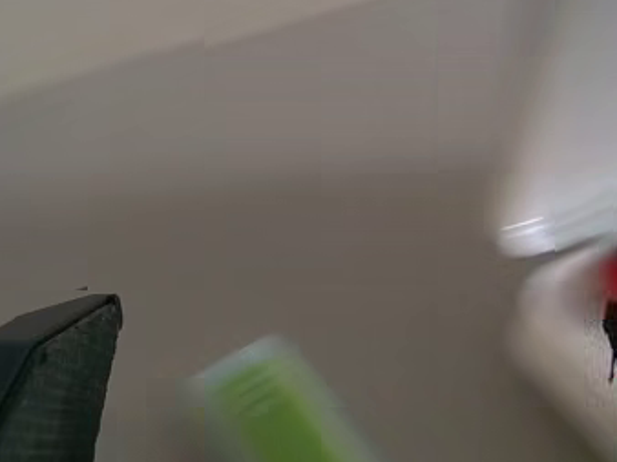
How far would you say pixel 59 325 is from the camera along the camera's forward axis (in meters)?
0.082

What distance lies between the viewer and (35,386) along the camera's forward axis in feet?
0.233

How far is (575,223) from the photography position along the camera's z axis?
0.171 metres

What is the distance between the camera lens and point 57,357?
0.077 meters

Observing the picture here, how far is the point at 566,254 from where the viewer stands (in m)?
0.173

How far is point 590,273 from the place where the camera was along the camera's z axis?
0.547ft

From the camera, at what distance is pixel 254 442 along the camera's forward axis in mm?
137

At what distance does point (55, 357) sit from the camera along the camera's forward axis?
0.252 ft

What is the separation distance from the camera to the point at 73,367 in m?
0.083
